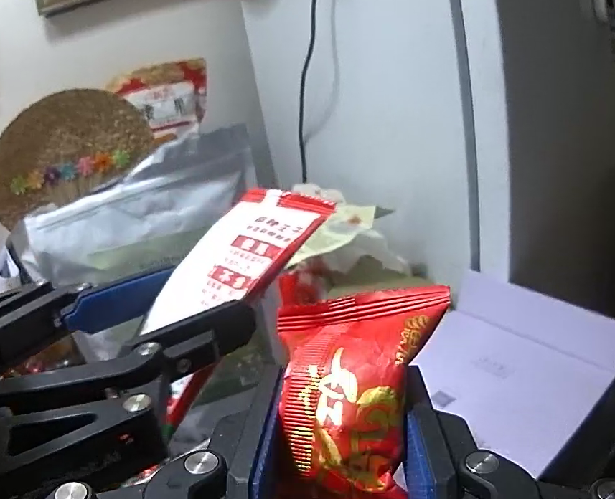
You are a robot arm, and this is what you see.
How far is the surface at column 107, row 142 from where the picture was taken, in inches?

22.4 inches

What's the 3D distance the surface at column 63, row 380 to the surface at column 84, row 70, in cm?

71.7 centimetres

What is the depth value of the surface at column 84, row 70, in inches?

25.7 inches

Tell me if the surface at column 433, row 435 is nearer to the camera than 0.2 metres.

yes

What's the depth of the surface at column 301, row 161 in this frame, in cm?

73.2 centimetres

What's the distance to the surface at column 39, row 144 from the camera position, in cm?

51.1 centimetres

